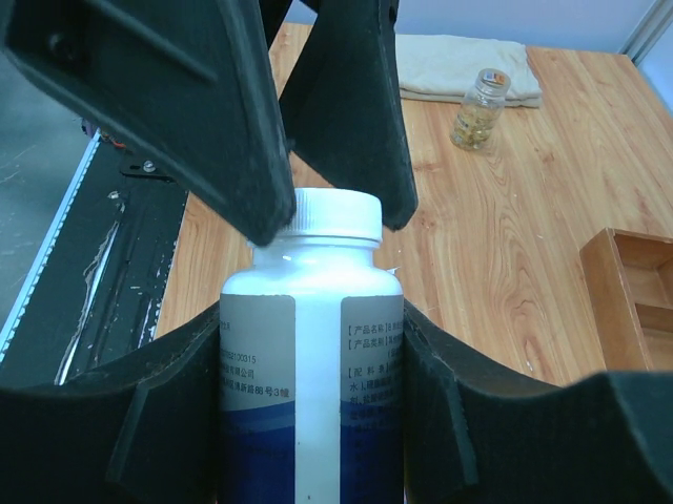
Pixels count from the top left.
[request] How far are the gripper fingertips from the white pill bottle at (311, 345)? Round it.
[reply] 6 cm.
